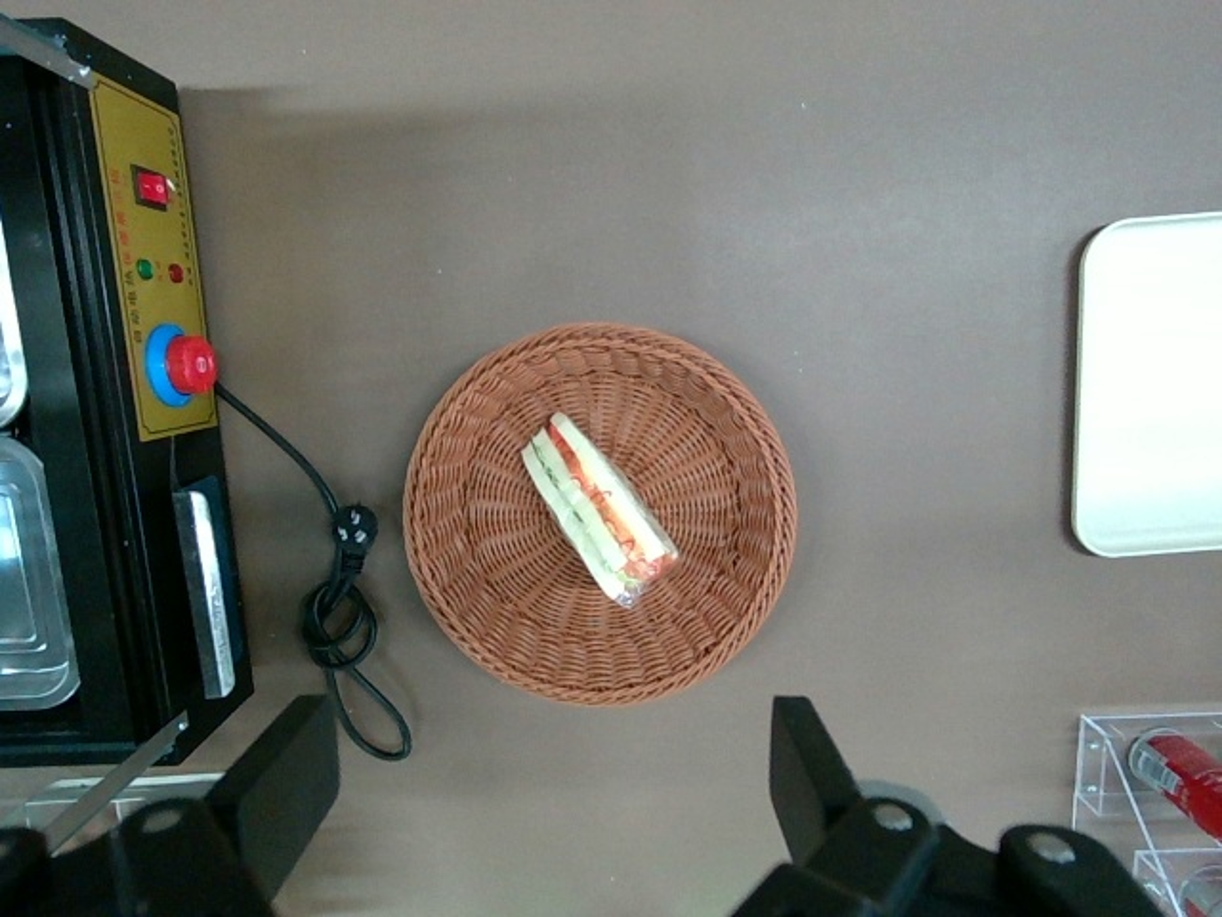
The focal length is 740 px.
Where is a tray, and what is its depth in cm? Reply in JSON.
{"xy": [1150, 383], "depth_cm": 58.1}
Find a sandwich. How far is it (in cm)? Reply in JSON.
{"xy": [602, 509], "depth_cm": 50.3}
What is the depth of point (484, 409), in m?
0.561
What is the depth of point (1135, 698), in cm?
62.9
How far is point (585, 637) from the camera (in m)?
0.604
